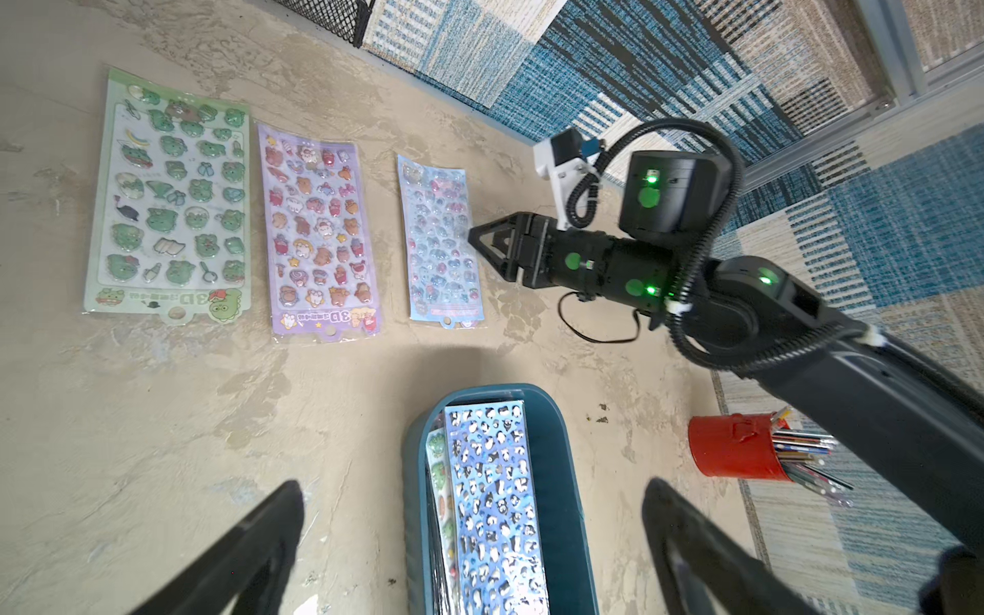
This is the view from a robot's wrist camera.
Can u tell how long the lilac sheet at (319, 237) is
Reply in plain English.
Maybe 7.7 in.
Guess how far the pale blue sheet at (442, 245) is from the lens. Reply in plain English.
It's 15.9 in away.
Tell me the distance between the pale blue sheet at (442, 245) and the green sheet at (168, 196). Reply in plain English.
About 9.6 in, straight-line.
